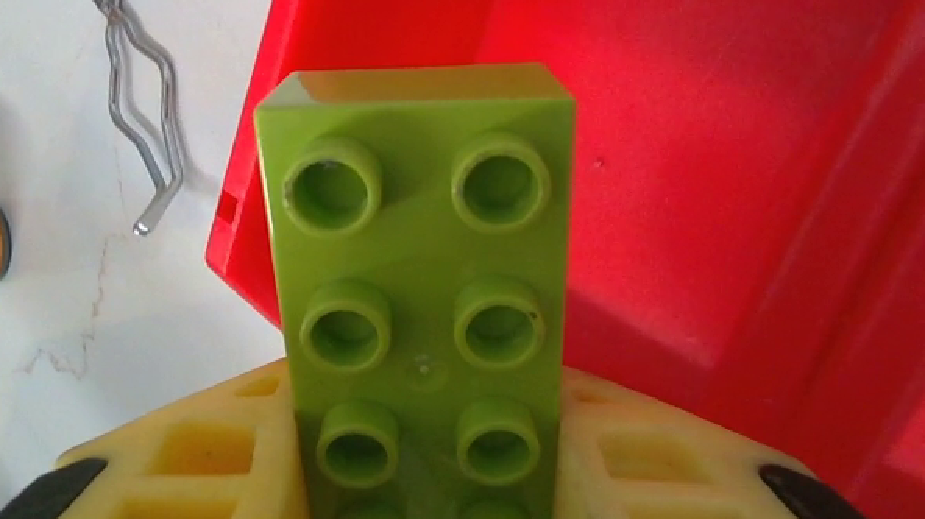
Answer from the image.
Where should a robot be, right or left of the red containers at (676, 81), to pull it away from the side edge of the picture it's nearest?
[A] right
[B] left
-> B
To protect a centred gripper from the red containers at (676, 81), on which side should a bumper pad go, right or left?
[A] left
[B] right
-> B
